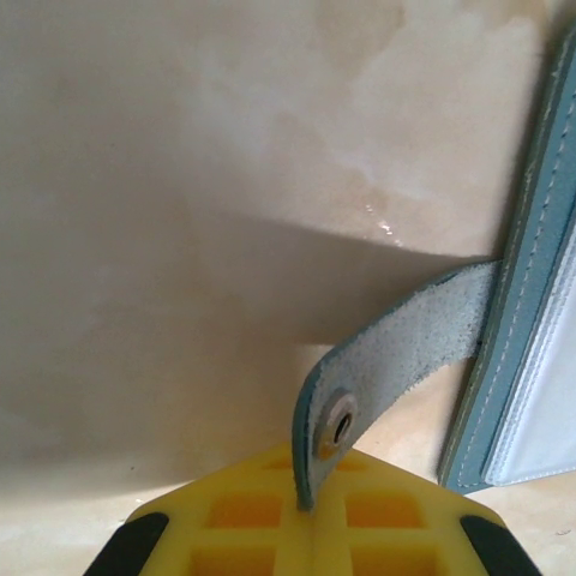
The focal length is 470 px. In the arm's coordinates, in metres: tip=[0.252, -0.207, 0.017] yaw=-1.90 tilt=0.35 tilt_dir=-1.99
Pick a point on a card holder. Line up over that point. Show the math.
Card holder: pixel (522, 312)
Where the gripper would land: (305, 445)
Offset right in the image ≈ 0.041 m
Offset up in the image ≈ 0.029 m
Image right, in the arm's axes = (cos(yaw), sin(yaw)) = (cos(-1.90), sin(-1.90)) = (-0.323, -0.946)
Image up, in the arm's axes = (-sin(yaw), cos(yaw)) = (0.946, -0.323)
Move = offset right × image right + offset up × image up = 0.041 × (-0.323, -0.946) + 0.029 × (0.946, -0.323) = (0.014, -0.048) m
Target = tip + move = (0.252, -0.207) + (0.014, -0.048) = (0.266, -0.255) m
Distance to move = √(0.014² + (-0.048)²) = 0.050 m
Lined up before the move (within 0.02 m)? 0.050 ≥ 0.02, so no
